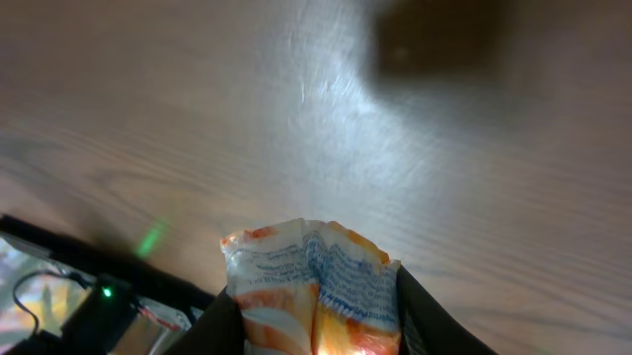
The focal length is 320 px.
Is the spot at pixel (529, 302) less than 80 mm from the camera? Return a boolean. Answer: false
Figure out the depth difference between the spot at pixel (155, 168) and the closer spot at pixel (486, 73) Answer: approximately 113 mm
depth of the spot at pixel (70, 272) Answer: approximately 413 mm
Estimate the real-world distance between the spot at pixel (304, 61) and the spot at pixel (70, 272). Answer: approximately 453 mm
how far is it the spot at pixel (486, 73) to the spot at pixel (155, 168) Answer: approximately 211 mm
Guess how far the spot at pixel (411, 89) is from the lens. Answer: approximately 128 mm
